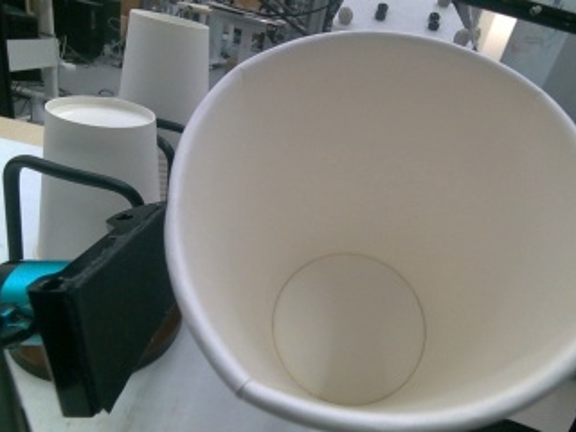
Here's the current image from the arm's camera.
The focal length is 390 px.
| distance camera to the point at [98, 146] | 0.202 metres |
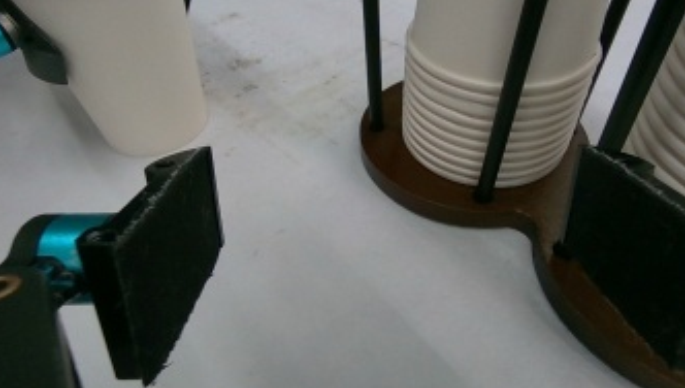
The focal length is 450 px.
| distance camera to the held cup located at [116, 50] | 0.187 metres |
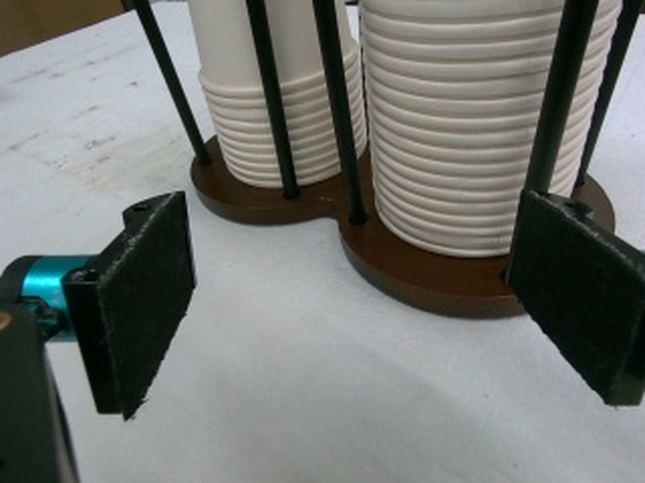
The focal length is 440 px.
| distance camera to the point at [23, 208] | 0.252 metres |
